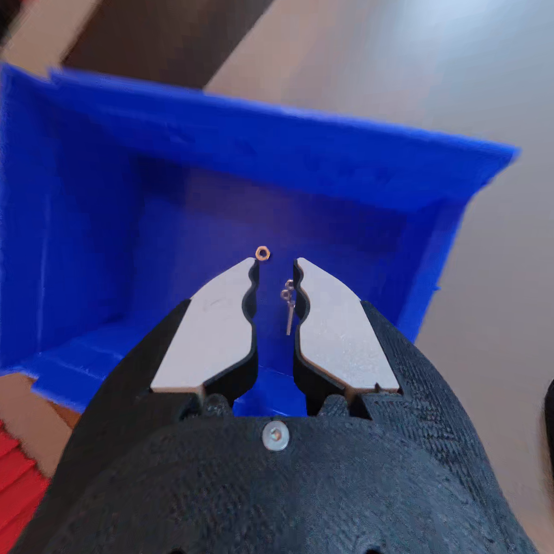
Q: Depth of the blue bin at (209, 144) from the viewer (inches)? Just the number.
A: 6.6
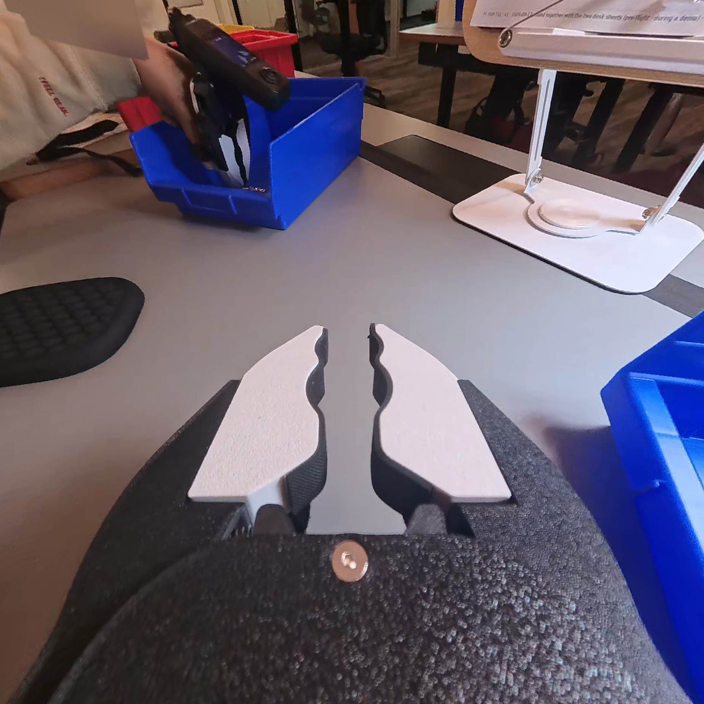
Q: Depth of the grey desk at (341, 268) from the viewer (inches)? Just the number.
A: 13.4
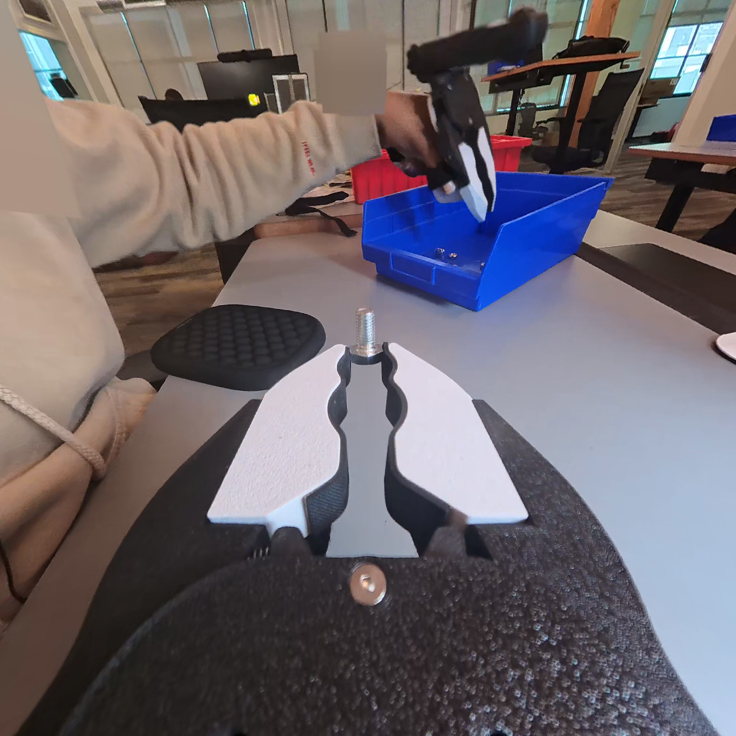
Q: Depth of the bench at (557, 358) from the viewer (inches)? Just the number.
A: 11.7
